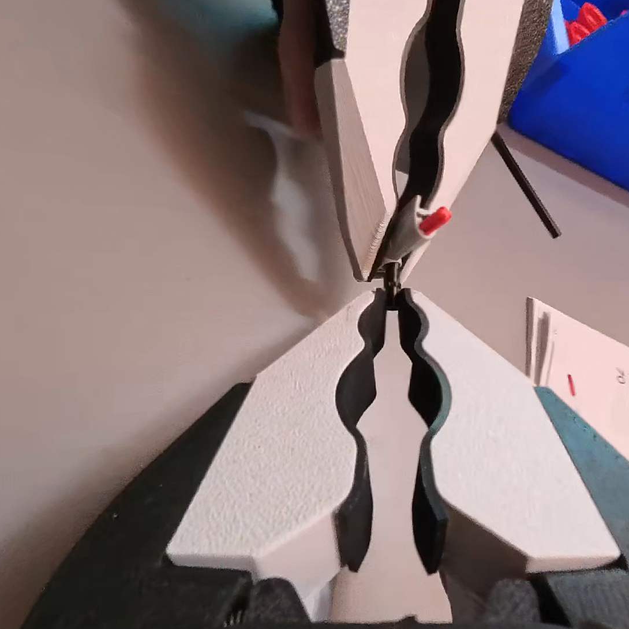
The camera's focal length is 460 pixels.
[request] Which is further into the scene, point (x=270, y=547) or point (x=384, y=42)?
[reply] Point (x=384, y=42).
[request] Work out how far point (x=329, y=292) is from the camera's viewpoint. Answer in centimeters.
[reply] 18.8cm.
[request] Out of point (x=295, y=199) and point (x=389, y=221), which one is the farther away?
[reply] Point (x=295, y=199).
